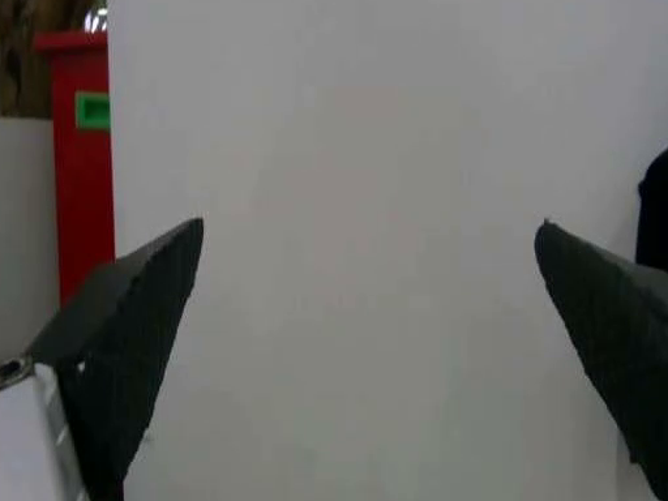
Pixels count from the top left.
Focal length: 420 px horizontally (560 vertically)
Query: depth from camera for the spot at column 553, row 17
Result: 18.0 in.
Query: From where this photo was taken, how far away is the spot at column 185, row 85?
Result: 18.5 in.
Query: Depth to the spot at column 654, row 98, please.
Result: 18.3 in.
